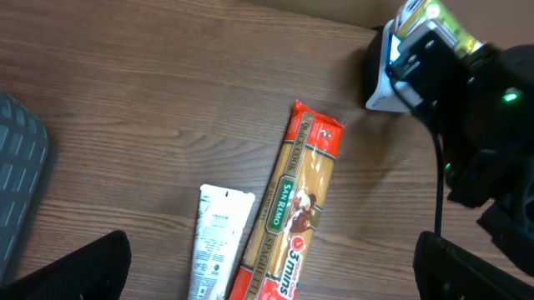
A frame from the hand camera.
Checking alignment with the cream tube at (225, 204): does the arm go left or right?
left
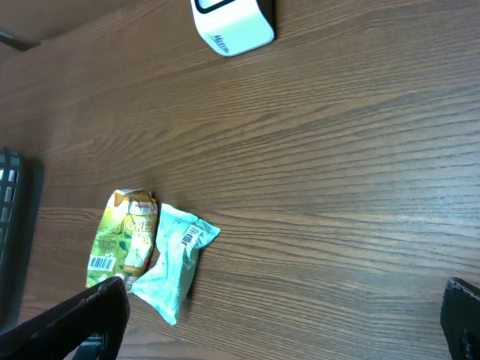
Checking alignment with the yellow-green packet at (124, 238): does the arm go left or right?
left
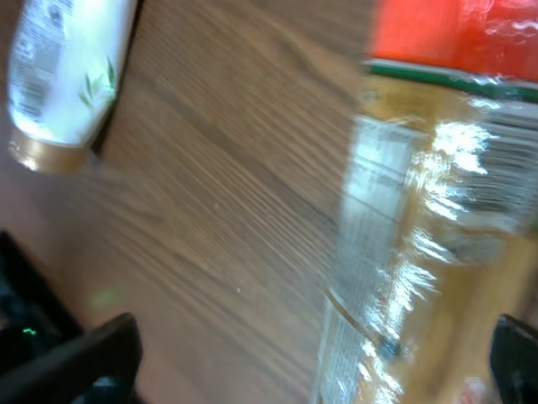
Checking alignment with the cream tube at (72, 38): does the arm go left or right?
left
